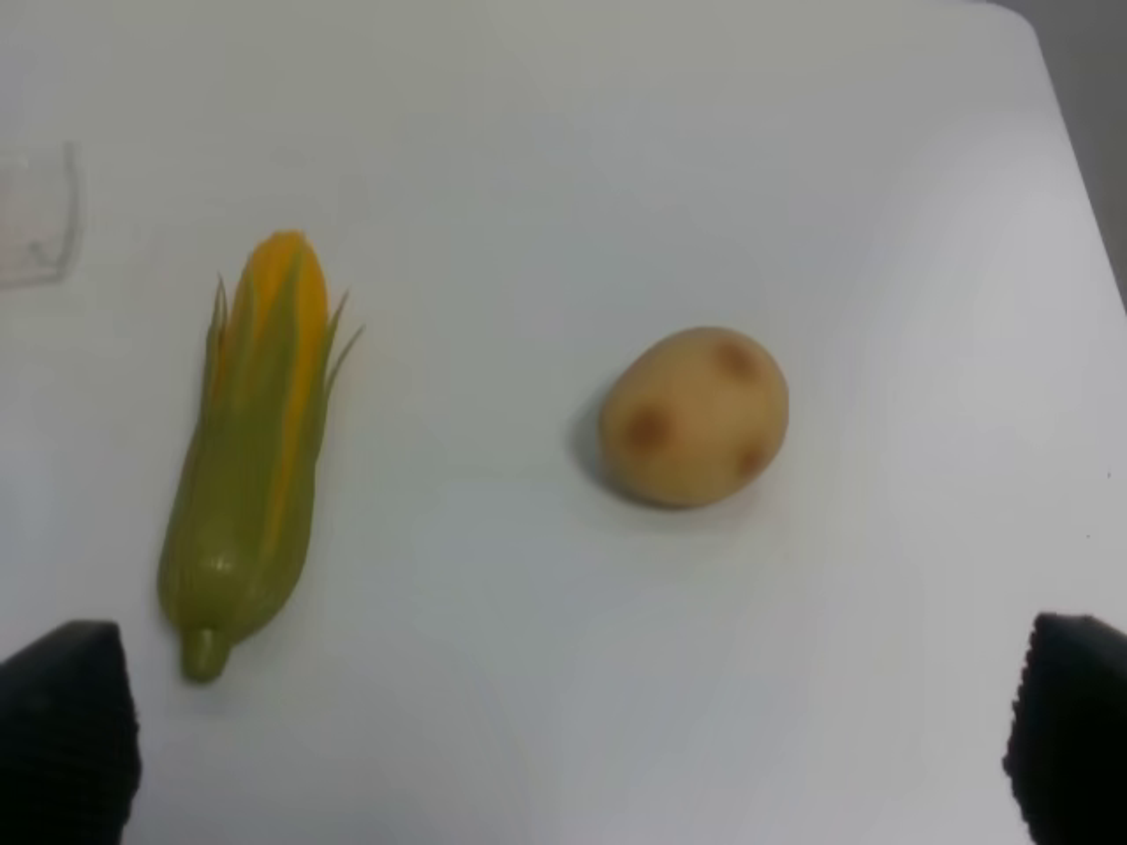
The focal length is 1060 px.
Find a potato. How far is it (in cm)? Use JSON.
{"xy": [694, 418], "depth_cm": 38.4}
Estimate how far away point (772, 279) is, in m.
0.493
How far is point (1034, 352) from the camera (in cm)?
46.9
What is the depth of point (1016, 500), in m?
0.425
